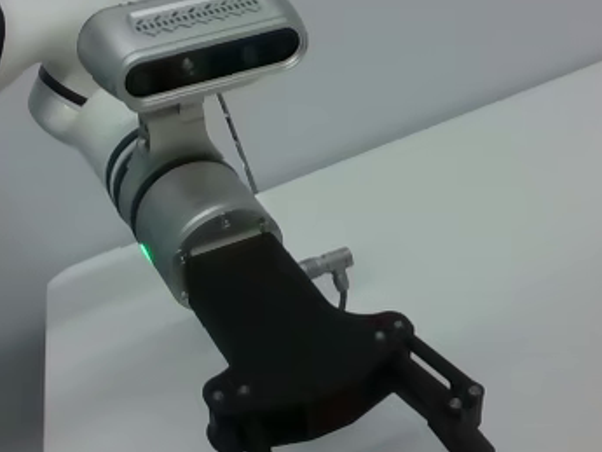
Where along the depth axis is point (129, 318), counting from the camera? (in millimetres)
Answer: 761 millimetres.
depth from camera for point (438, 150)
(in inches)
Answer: That's 34.6 inches.
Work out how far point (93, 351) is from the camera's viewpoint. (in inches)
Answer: Maybe 28.8 inches.
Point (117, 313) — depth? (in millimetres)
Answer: Point (117, 313) sits about 778 millimetres away.
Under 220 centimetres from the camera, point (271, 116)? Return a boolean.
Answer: True
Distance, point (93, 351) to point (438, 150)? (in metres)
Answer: I get 0.333 metres.
